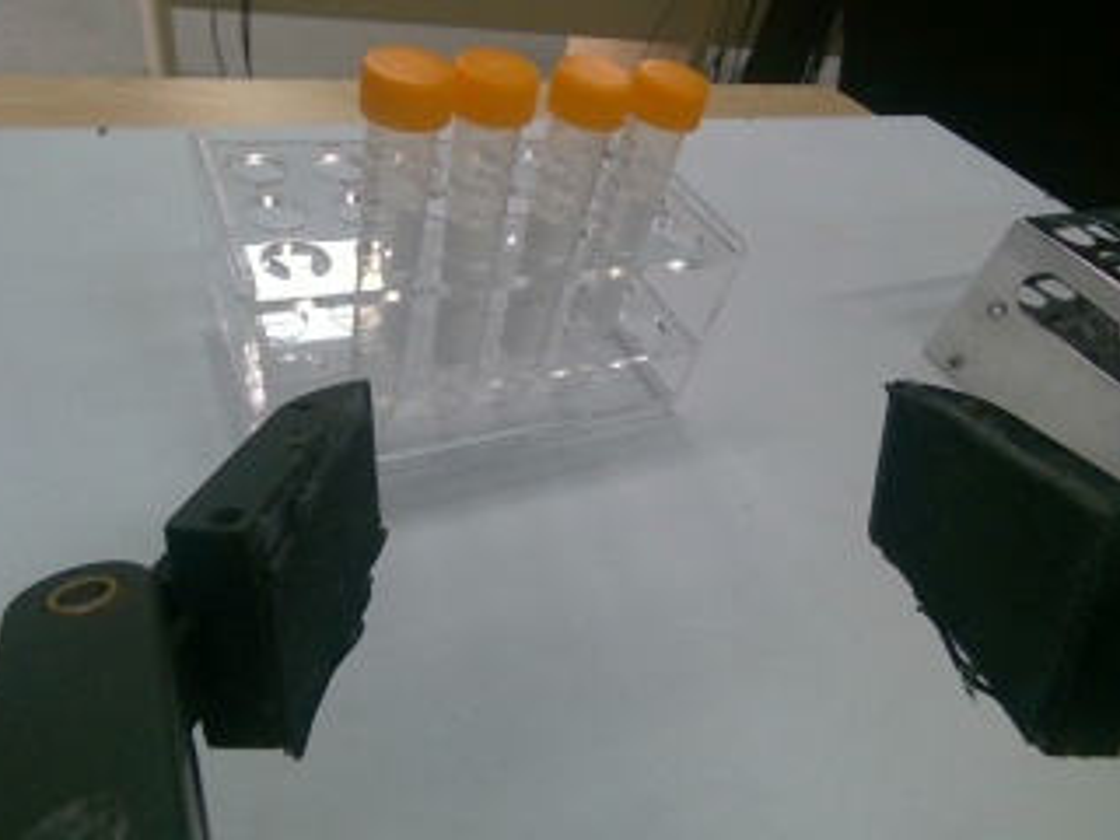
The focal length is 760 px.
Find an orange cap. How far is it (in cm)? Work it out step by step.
Location: (407, 75)
Opposite edges: (362, 89), (449, 89)
Span in the image = 449 - 362 = 87 px
Physical span ~ 1.9 cm
Distance from the camera = focal length * physical span / span in the image = 760 * 1.9 / 87 = 16.6 cm
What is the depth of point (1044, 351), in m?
0.312
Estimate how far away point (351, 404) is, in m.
0.092
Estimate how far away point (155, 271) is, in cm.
28.6
